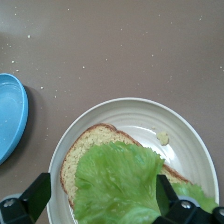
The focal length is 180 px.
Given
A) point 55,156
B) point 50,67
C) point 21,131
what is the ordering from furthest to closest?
point 50,67 > point 21,131 > point 55,156

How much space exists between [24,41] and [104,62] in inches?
9.66

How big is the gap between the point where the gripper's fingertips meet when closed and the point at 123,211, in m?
0.045

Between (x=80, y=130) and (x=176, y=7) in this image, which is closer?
(x=80, y=130)

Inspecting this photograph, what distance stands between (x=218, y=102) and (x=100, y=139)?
0.149 metres

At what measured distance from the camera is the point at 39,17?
0.440m

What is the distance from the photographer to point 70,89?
31.4 centimetres

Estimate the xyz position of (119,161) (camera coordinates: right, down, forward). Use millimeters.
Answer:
(8, 54, 197)

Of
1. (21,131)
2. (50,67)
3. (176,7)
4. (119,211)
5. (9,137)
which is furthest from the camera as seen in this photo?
(50,67)

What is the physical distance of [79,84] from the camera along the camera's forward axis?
1.013 ft

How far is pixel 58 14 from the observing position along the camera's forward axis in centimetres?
41.2

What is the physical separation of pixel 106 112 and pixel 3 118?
0.233m

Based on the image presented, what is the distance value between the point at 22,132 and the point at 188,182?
0.267 metres

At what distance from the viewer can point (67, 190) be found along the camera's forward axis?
223mm

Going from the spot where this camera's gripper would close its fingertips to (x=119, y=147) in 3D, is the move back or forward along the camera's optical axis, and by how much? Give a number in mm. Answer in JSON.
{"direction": "forward", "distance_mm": 43}

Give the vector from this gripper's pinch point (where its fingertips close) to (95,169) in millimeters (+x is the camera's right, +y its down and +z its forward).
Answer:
(-12, 5, 41)

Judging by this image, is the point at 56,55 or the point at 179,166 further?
the point at 56,55

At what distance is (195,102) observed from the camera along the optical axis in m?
0.218

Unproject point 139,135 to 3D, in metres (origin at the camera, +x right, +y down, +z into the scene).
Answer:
(0.034, 0.030, 0.226)

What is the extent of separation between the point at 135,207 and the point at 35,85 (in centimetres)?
29.1

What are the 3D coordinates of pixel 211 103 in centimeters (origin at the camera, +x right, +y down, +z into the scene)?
(11.8, -1.0, 21.0)

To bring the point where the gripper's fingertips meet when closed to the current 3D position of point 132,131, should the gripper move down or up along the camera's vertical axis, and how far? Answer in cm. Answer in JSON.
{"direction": "up", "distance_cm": 3.5}

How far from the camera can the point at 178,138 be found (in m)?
0.201

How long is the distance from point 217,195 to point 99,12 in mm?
354

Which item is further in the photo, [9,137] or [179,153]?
[9,137]

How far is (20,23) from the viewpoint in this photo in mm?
469

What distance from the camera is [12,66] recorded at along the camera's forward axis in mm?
414
